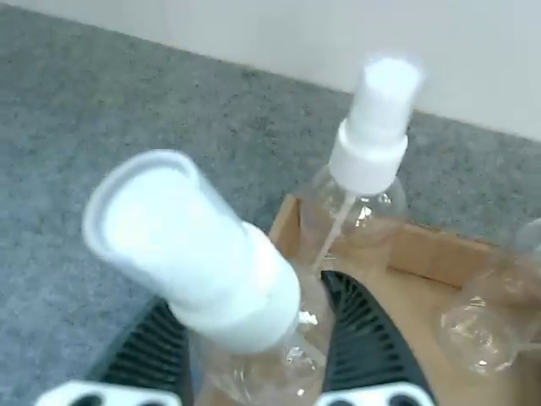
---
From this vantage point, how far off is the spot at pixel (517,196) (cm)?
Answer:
Estimated at 25.2 cm.
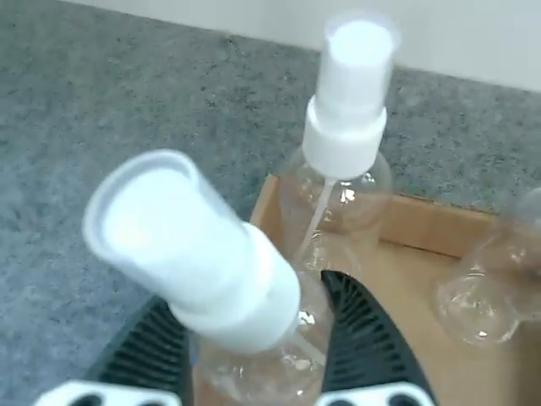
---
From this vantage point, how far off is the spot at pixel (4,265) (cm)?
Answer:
Its depth is about 22.1 cm.
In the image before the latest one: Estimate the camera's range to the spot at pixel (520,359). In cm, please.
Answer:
19.2 cm from the camera.
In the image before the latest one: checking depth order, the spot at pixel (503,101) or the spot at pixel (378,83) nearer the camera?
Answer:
The spot at pixel (378,83) is closer.
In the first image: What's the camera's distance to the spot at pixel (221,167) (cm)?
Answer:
27.1 cm from the camera.
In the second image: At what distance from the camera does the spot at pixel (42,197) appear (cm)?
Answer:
24.3 cm from the camera.
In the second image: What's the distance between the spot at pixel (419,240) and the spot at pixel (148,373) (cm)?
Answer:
Around 16.1 cm, point to point.
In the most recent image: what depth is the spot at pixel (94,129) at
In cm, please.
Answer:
Somewhere near 26.9 cm.
